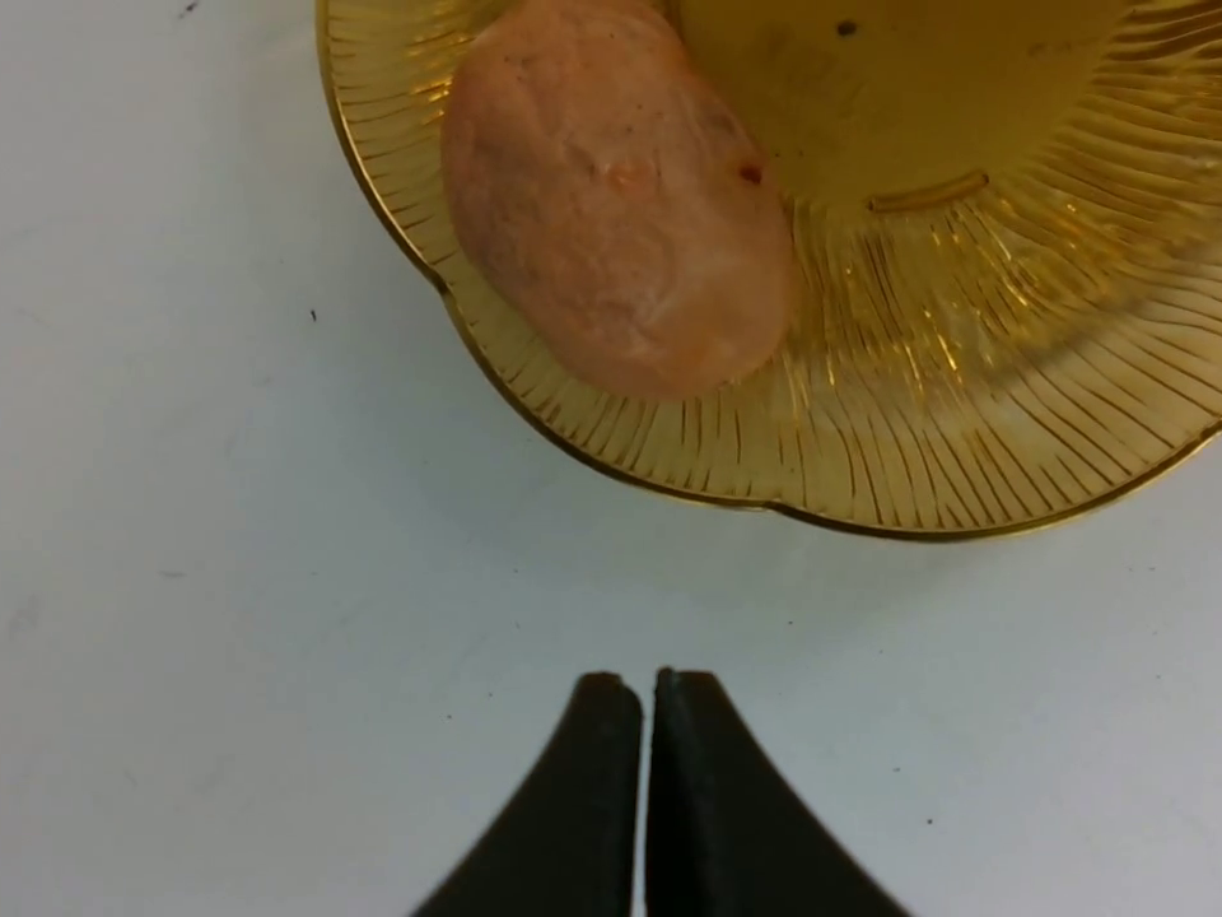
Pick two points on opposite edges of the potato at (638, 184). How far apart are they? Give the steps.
Physical span ≈ 6.0 cm
Endpoints: (494, 288), (734, 116)
Apparent span = √((734 − 494)² + (288 − 116)²) = 295 px
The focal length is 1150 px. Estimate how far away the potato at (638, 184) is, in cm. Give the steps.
Distance = focal length × physical span ÷ apparent span = 1150 × 6.0 ÷ 295 = 23.4 cm
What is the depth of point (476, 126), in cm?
23.1
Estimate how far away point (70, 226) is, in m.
0.32
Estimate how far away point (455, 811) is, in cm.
33.0
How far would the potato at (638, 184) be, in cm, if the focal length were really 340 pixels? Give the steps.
Distance = focal length × physical span ÷ apparent span = 340 × 6.0 ÷ 295 = 6.9 cm
